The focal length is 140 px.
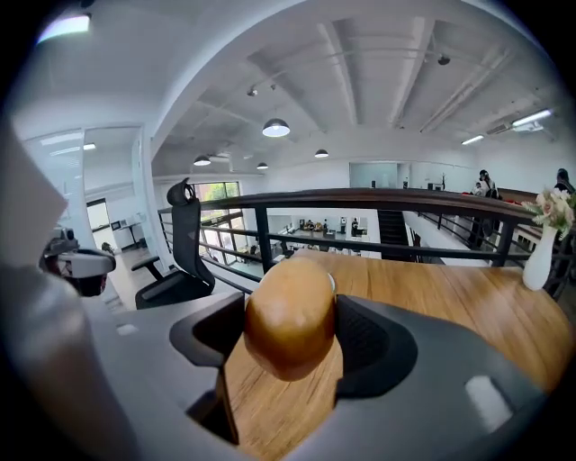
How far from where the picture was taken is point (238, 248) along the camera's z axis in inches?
274.82

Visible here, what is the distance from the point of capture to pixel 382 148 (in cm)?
422.6

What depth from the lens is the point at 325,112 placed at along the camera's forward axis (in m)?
3.556

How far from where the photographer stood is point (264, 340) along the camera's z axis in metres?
0.066

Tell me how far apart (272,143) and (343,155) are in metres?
3.200

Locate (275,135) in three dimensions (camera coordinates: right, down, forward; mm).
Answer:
(-284, -1879, 2341)

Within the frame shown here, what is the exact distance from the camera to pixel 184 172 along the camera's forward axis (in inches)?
163.25

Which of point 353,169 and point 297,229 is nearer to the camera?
point 353,169

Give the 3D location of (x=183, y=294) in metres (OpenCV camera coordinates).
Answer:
(-0.614, 0.364, 0.620)

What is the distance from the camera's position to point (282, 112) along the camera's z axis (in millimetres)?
3447

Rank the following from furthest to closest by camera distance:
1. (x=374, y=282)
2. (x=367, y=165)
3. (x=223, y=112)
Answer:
(x=367, y=165) → (x=223, y=112) → (x=374, y=282)

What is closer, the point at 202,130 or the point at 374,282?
the point at 374,282

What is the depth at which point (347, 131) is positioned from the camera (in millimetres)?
4465

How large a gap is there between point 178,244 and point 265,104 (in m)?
4.228

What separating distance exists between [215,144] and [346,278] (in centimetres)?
640.2

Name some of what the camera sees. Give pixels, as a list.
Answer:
- rounded golden-brown bun [291,315]

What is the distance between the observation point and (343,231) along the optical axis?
19.336ft

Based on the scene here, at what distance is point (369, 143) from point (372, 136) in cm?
30.4
